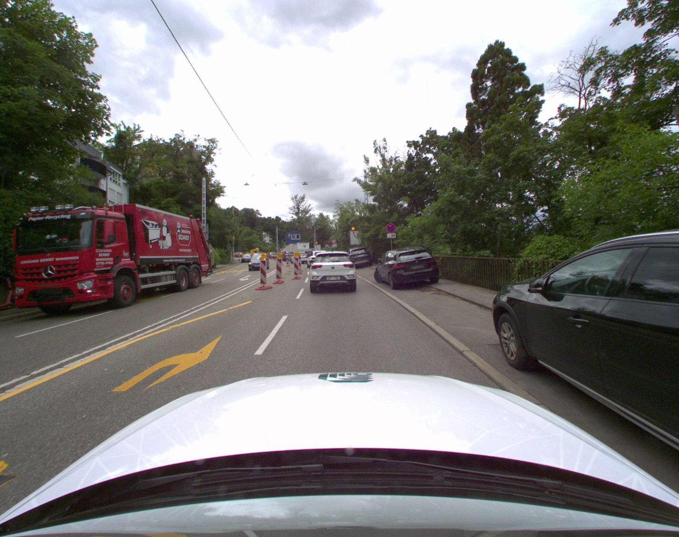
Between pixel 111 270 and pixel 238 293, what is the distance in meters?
4.24

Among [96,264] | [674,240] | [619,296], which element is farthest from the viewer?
[96,264]

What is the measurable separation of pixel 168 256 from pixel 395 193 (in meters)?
24.7

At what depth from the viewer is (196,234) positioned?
16.9 m

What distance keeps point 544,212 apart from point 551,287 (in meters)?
13.5

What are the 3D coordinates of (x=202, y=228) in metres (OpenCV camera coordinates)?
(-7.40, -2.14, 17.72)

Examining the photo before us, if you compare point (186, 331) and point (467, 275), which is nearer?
point (186, 331)

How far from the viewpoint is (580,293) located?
2.77 m

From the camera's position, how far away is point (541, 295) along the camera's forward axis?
329 cm

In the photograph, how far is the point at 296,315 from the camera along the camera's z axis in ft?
26.4

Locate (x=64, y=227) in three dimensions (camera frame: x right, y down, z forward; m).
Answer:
(-9.33, -1.38, 11.21)

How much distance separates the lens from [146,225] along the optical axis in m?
12.4

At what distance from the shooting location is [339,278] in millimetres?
11825

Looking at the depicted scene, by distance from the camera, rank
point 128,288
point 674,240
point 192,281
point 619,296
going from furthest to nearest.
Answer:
point 192,281 → point 128,288 → point 619,296 → point 674,240

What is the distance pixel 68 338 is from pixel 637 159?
13070mm

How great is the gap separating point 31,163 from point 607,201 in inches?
718

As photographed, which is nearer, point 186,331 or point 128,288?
point 186,331

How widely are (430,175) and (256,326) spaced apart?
80.6ft

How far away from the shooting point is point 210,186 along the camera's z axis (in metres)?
50.5

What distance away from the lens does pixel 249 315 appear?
8.33 metres

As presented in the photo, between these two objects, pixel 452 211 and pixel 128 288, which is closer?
pixel 128 288

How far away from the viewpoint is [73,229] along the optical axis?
11.6 m

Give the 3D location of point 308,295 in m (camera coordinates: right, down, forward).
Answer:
(-1.09, 0.92, 11.59)
